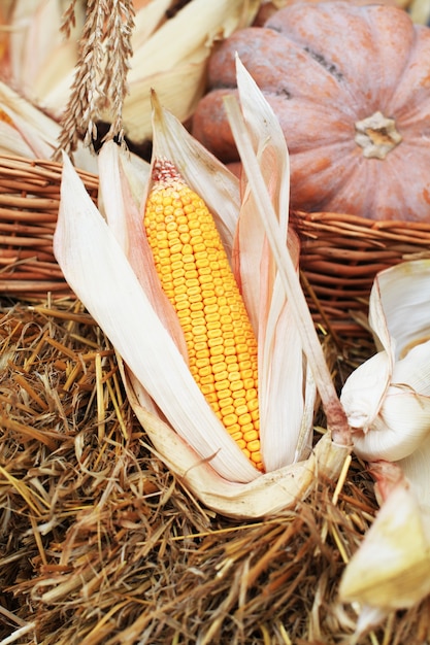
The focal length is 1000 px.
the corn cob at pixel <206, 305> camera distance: 23.5 in
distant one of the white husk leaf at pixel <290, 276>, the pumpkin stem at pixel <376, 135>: the pumpkin stem
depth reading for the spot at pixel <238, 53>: 29.5 in
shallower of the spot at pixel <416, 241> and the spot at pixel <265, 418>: the spot at pixel <265, 418>
